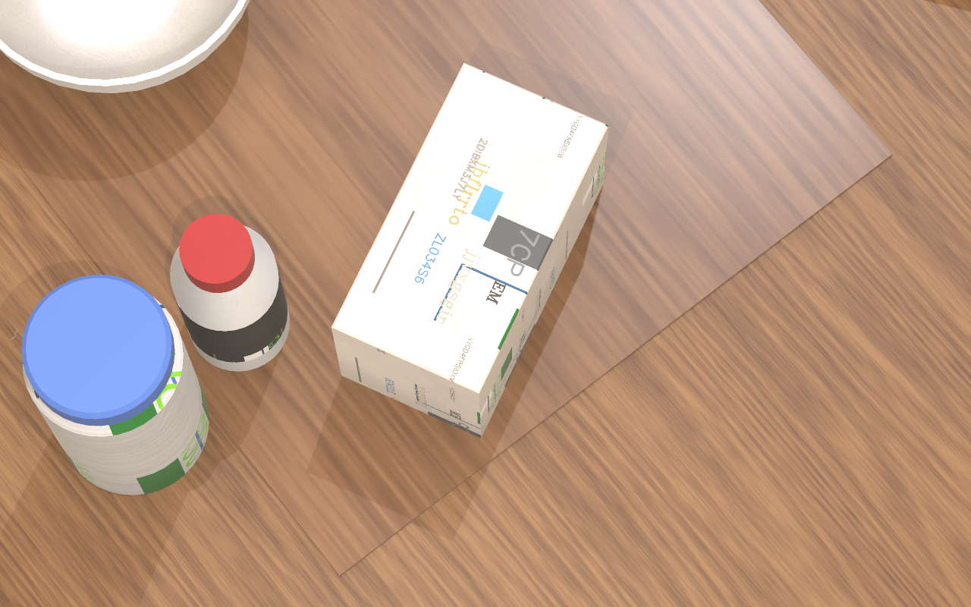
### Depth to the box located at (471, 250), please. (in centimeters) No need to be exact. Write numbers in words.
one hundred twenty-one centimetres

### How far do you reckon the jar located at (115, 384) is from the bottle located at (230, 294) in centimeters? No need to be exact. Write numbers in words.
seven centimetres

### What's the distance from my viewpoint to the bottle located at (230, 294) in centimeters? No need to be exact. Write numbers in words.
one hundred twenty centimetres

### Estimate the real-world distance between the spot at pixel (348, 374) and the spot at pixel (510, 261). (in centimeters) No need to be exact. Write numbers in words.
ten centimetres

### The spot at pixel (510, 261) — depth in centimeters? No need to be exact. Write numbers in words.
one hundred twenty-one centimetres

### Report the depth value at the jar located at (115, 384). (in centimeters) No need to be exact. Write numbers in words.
one hundred fourteen centimetres

